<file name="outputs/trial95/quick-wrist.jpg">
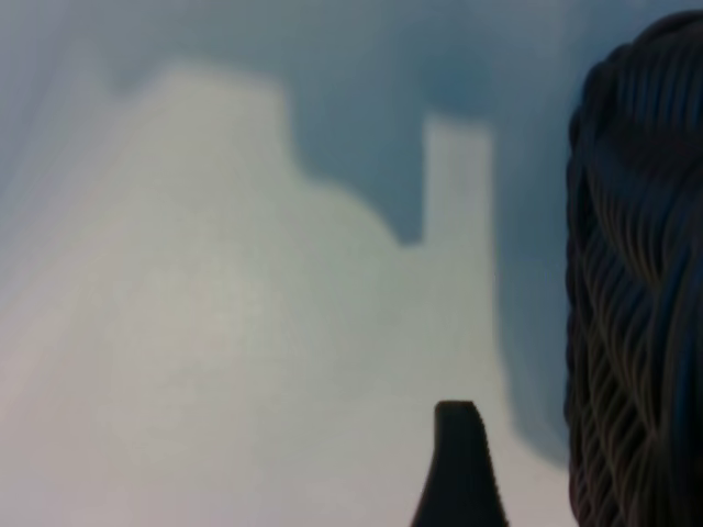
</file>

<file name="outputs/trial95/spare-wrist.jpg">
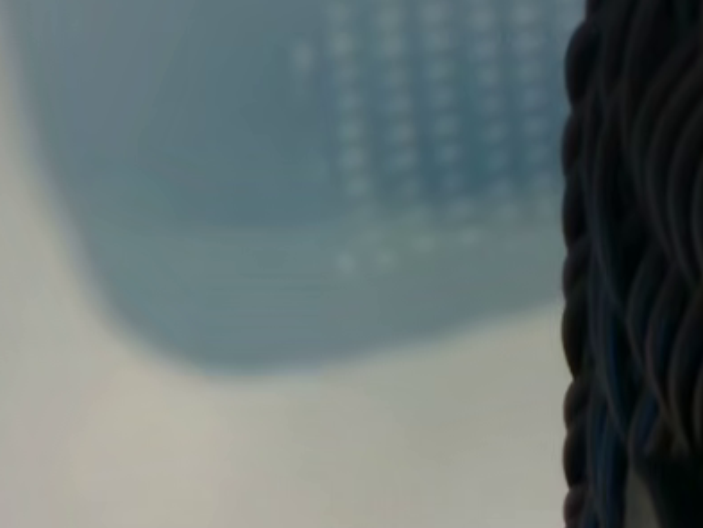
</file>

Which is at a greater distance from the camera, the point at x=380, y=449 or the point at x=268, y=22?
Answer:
the point at x=380, y=449
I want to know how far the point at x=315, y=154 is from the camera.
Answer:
19.8 cm
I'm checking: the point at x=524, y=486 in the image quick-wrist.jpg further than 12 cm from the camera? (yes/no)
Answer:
yes
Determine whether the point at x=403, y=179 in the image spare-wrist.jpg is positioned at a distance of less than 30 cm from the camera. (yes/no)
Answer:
yes
